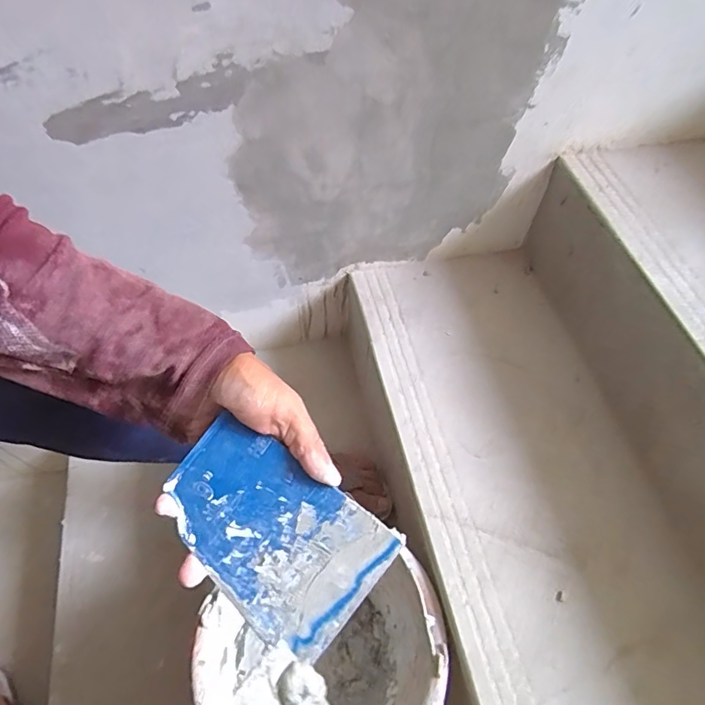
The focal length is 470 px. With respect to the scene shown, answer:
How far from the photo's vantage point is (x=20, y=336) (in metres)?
0.29

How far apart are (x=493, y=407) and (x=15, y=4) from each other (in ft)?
2.04

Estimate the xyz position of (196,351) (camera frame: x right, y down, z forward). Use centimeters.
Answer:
(-10.6, -0.1, 32.1)

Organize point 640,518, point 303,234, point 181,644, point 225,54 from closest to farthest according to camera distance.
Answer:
point 225,54
point 640,518
point 303,234
point 181,644

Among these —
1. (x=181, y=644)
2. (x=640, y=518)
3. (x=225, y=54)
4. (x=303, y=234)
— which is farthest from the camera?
(x=181, y=644)

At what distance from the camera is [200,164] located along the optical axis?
52.6cm

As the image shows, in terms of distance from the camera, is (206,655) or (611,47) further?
(611,47)

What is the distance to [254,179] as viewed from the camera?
560mm

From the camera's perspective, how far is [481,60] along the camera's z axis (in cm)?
51.0

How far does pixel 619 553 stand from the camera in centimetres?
50.8

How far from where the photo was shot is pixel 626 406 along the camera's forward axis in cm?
58.4

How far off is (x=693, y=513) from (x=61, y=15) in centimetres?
76.0

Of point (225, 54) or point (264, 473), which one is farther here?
point (225, 54)

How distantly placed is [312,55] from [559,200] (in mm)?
373

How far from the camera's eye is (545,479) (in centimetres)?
56.9

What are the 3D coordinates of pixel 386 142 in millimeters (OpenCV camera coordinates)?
(40, -246, 554)

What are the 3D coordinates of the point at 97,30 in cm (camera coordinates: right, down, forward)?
(-21.4, -27.0, 39.7)

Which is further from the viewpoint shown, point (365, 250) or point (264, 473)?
point (365, 250)

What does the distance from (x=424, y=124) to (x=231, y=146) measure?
21.9 cm

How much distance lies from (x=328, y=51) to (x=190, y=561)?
1.495ft

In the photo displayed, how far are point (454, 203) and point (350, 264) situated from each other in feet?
0.57

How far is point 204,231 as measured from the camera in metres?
0.60

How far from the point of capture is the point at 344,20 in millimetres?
434
